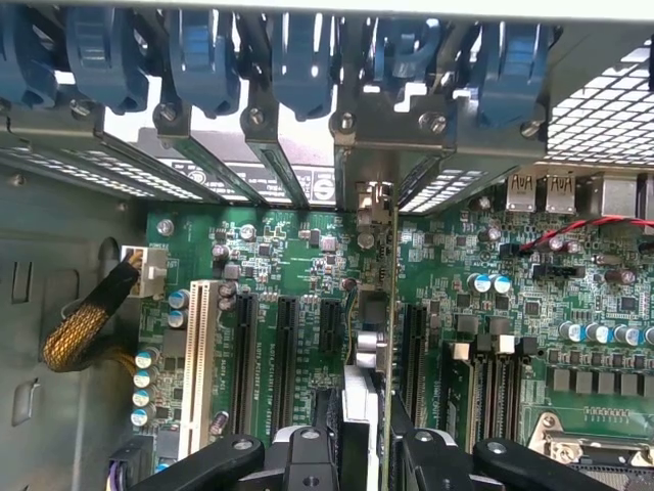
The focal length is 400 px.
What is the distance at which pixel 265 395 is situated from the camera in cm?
19.8

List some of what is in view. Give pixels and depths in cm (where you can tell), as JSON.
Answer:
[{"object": "motherboard", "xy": [511, 307], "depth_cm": 19.6}, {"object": "gpu", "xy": [371, 307]}]

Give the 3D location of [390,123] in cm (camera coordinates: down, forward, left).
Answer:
(-2.8, 9.0, -1.4)

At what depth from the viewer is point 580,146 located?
0.142 metres

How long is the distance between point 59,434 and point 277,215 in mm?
130

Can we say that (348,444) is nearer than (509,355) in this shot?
Yes

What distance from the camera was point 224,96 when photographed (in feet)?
0.267

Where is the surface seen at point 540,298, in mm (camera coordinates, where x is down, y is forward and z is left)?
(23, 196, -105)

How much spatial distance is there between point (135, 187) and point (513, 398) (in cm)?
19.5

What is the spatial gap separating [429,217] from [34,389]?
179 mm

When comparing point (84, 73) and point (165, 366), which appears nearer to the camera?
point (84, 73)

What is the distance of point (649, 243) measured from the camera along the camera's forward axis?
19.1 cm

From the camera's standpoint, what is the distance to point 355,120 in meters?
0.090

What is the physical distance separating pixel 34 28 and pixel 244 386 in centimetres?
16.1

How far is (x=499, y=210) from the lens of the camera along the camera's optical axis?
189mm

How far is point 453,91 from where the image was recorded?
0.291 feet

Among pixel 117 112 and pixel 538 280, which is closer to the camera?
pixel 117 112

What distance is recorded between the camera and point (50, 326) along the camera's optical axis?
15.1cm
